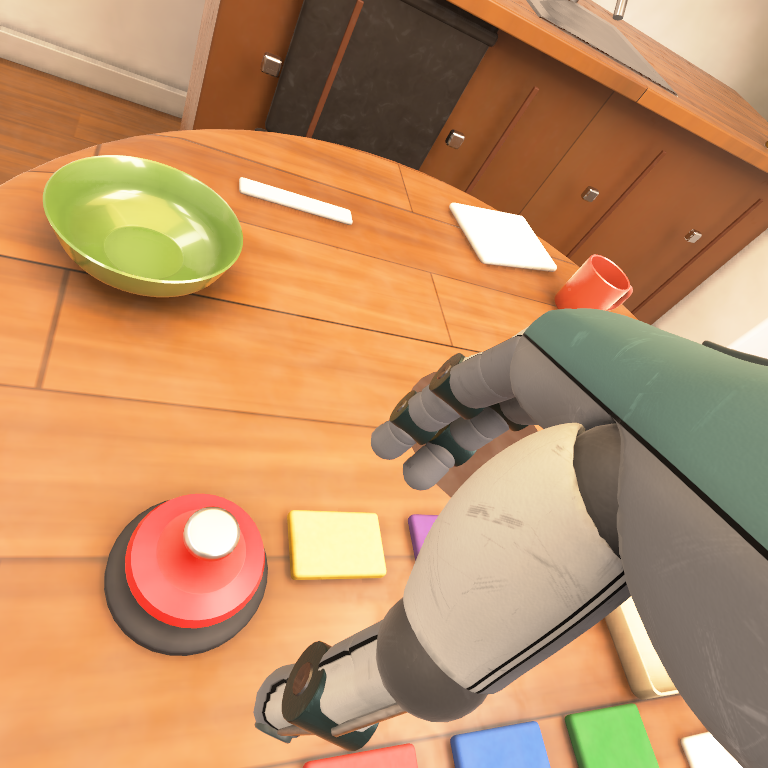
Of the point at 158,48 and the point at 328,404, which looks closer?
the point at 328,404

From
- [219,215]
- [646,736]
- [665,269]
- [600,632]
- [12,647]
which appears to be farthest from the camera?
[665,269]

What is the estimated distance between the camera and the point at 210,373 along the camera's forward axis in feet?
1.717

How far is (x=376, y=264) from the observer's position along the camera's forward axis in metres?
0.748

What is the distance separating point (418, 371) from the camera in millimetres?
658

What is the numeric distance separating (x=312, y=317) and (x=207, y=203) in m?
0.168

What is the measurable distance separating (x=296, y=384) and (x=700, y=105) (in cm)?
160.4

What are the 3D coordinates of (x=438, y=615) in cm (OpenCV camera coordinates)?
(0.9, 3.8, 8.9)

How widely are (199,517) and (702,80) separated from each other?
2.285m

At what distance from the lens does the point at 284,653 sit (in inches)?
16.04

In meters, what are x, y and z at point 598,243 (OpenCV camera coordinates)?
(0.742, -0.486, 1.883)

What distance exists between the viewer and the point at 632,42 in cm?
167.6

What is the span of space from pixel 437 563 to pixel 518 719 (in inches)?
18.05

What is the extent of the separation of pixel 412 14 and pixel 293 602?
1219 mm

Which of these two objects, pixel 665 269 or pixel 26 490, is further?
pixel 665 269

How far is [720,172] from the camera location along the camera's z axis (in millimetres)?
1714

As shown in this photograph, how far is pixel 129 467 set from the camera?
43.7 cm

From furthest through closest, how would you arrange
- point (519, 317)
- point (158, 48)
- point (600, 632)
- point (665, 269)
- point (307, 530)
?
point (665, 269), point (158, 48), point (519, 317), point (600, 632), point (307, 530)

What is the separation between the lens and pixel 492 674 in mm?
88

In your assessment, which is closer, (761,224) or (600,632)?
(600,632)

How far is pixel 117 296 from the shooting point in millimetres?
527

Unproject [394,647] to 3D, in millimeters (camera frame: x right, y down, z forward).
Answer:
(2, 46, 96)

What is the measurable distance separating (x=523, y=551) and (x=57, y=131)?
207.9 centimetres
